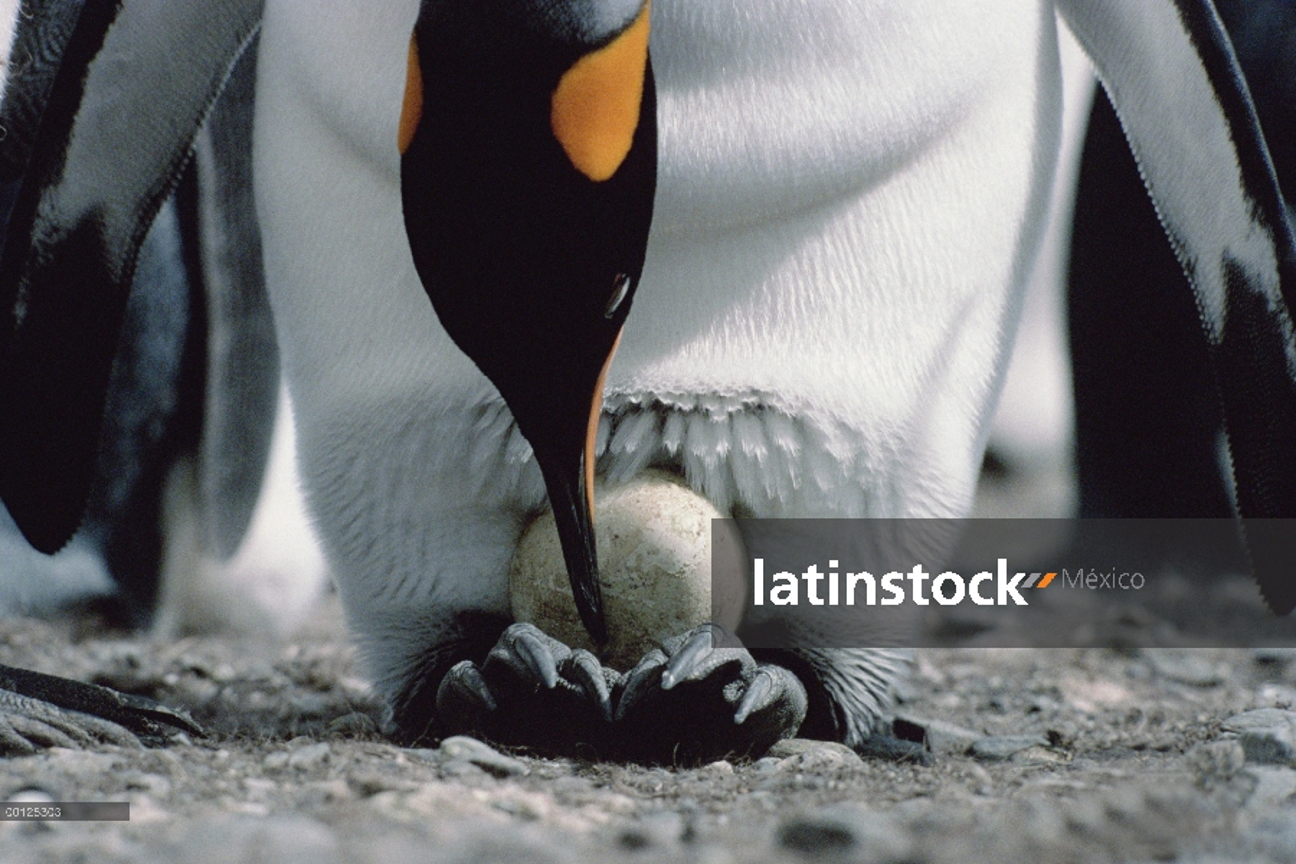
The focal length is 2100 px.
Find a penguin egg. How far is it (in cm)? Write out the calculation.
Location: (632, 569)
Edge pixels: (511, 598), (739, 543)
Apparent size = sqrt((739 - 511)**2 + (598 - 543)**2) = 235 px
Physical size ~ 7.7 cm
Depth = focal length * physical size / apparent size = 2100 * 7.7 / 235 = 68.8 cm
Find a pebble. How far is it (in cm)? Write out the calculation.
Location: (814, 753)
Edge pixels: (769, 749), (863, 761)
Apparent size = sqrt((863 - 769)**2 + (761 - 749)**2) = 95 px
Physical size ~ 3.1 cm
Depth = focal length * physical size / apparent size = 2100 * 3.1 / 95 = 68.5 cm
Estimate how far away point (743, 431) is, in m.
0.694
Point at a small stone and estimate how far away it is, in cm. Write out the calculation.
Location: (483, 756)
Edge pixels: (441, 742), (527, 772)
Apparent size = sqrt((527 - 441)**2 + (772 - 742)**2) = 91 px
Physical size ~ 2.7 cm
Depth = focal length * physical size / apparent size = 2100 * 2.7 / 91 = 62.3 cm
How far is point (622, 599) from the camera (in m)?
0.685
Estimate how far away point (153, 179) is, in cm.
80.7
